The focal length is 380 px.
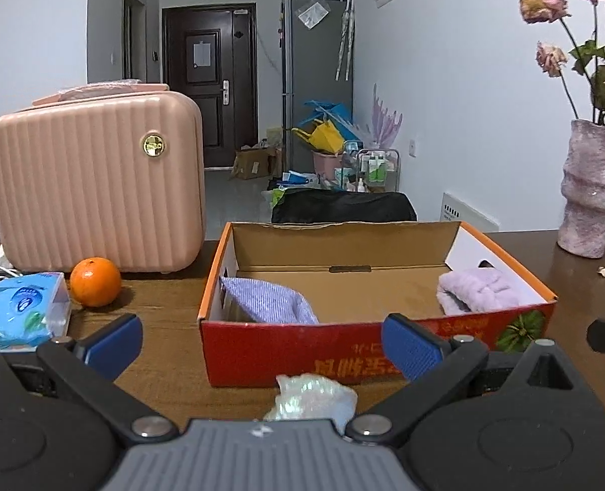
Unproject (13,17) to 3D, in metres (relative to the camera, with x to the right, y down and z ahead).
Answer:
(-2.109, -1.686, 1.779)

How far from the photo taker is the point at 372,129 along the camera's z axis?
248.8 cm

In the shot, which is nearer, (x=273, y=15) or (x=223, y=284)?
(x=223, y=284)

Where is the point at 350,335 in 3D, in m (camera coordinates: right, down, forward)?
(0.038, 0.070, 0.285)

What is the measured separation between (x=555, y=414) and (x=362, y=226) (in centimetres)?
44.2

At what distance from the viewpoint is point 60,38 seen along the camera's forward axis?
195.5 cm

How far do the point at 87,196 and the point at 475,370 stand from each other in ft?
1.500

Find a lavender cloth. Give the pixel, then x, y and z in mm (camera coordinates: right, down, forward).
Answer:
(268,301), at (-31, 51, 344)

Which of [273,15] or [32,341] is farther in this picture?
[273,15]

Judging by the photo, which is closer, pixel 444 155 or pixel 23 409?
pixel 23 409

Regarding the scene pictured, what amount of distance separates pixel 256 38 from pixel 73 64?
2.677m

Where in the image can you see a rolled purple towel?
(477, 294)

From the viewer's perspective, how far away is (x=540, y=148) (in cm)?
93.4

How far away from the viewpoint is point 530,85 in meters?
0.921

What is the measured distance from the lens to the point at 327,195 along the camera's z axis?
4.272ft

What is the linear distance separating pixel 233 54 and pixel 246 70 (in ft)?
0.879

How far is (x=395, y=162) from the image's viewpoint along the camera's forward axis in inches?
80.64

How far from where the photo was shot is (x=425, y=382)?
0.079m

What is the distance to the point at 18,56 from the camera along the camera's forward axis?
1916 millimetres
